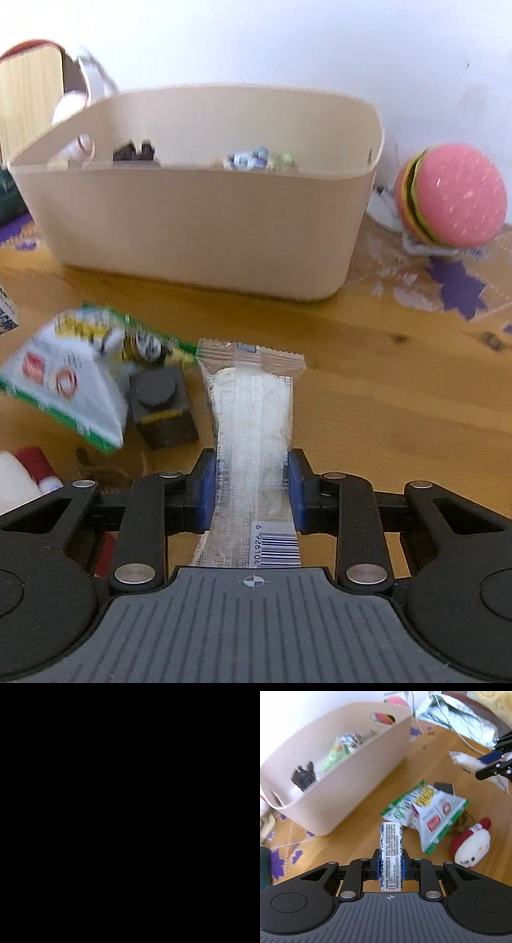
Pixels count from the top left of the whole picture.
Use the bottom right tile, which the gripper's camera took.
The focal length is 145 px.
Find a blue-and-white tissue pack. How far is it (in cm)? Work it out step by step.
Pixel: (390, 846)
Endpoints: (379, 856), (403, 856)
Size in the image = 403 − 379 = 24 px
Physical size ≈ 1.9 cm
Distance = focal length × physical size / size in the image = 145 × 1.9 / 24 = 11.5 cm
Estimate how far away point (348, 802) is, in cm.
21.7
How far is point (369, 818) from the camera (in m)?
0.24
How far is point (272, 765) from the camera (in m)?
0.21
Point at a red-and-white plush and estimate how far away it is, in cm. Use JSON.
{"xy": [471, 844], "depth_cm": 18.1}
